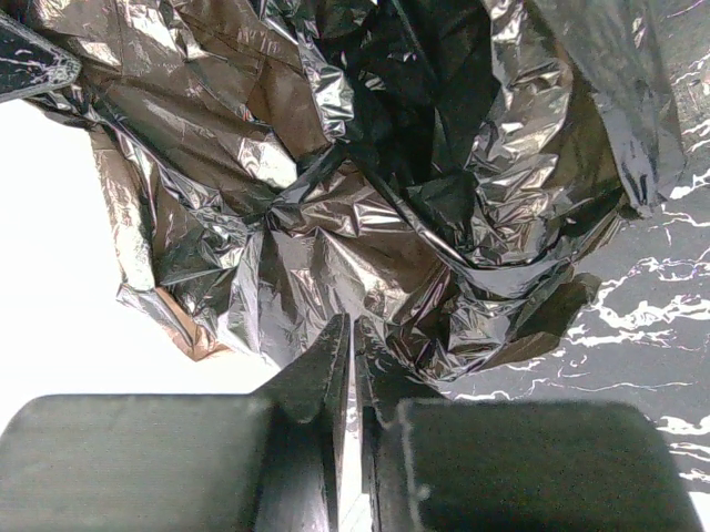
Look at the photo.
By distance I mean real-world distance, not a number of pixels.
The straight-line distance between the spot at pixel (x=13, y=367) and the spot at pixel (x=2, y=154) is 29 cm.
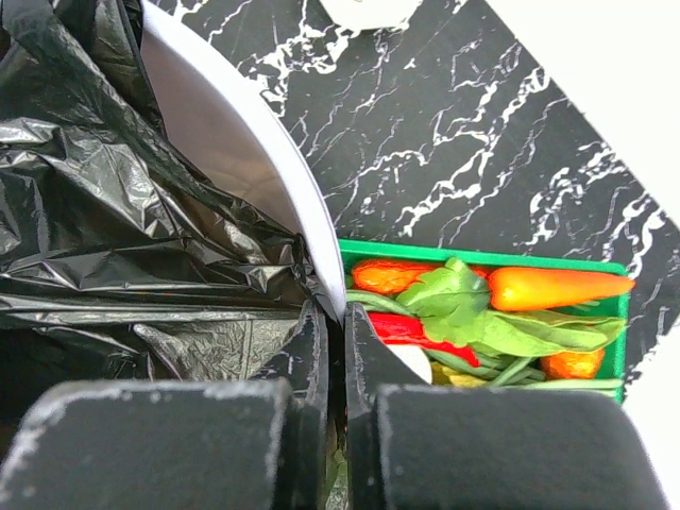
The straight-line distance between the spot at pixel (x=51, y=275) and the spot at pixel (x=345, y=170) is 32 cm.
